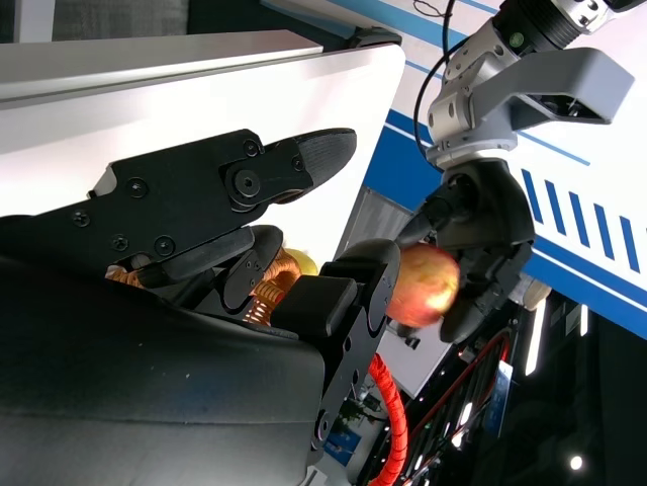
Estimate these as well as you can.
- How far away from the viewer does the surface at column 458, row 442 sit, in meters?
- Maybe 4.135 meters.
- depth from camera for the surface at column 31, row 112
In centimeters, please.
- Close to 17.2 centimeters.
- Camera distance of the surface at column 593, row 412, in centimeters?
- About 308.3 centimeters from the camera.
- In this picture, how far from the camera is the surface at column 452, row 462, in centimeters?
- The camera is 412.6 centimeters from the surface at column 452, row 462.
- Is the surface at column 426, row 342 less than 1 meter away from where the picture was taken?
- No
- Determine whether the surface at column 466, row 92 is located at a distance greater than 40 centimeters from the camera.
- No
